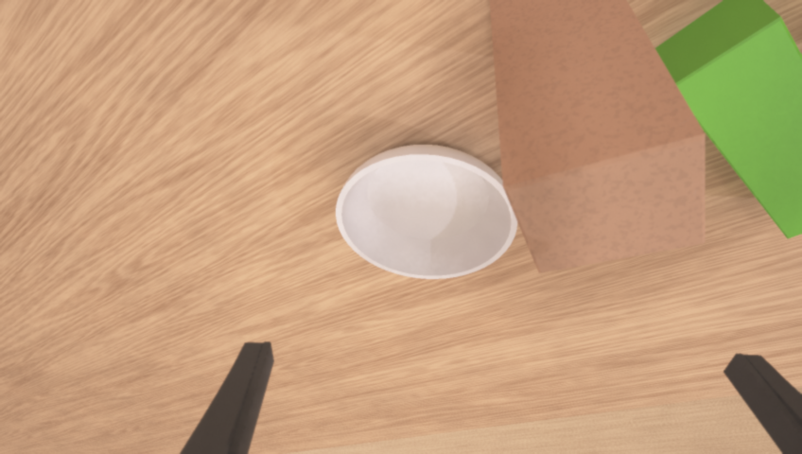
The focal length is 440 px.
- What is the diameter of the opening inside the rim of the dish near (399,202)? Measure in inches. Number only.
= 3.9
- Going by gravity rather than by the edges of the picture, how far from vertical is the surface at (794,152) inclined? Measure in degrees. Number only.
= 90
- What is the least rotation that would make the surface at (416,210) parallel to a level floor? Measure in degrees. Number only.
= 0
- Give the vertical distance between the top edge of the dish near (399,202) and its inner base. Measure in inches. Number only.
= 0.9
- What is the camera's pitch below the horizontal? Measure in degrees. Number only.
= 42
